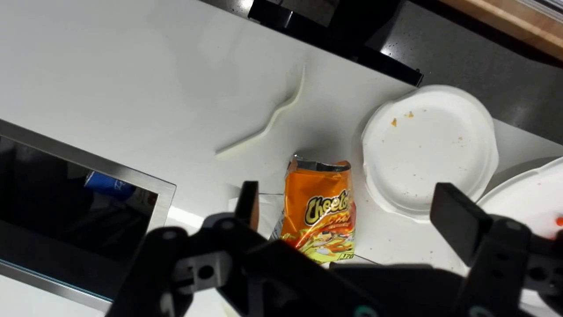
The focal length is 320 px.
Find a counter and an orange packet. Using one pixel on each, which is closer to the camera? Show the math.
Counter: at (109, 79), depth ~ 36.0 cm
Orange packet: at (320, 207), depth ~ 29.5 cm
Compare the depths: 29.5 < 36.0
Answer: orange packet
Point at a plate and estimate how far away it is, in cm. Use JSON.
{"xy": [523, 194], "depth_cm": 36.0}
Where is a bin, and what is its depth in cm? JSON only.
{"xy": [165, 198], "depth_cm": 37.9}
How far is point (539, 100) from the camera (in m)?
1.034
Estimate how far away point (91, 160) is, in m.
0.374
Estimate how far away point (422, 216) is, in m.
0.357
